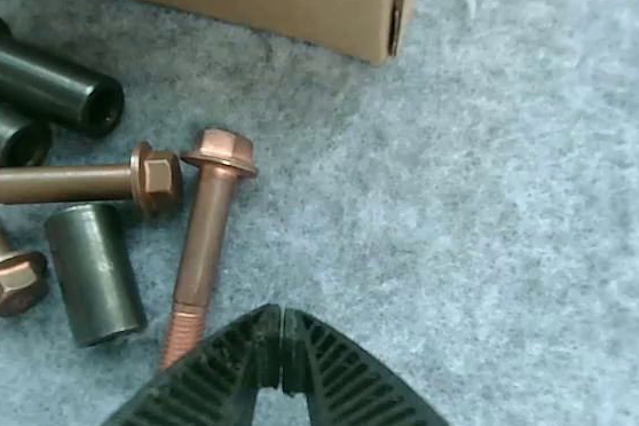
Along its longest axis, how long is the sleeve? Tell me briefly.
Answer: Looks like 3.5 cm.
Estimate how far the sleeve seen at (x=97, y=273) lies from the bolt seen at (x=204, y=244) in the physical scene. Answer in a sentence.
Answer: My estimate is 2.8 cm.
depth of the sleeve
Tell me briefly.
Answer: Depth: 12.9 cm.
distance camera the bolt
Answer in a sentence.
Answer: The camera is 12.7 cm from the bolt.
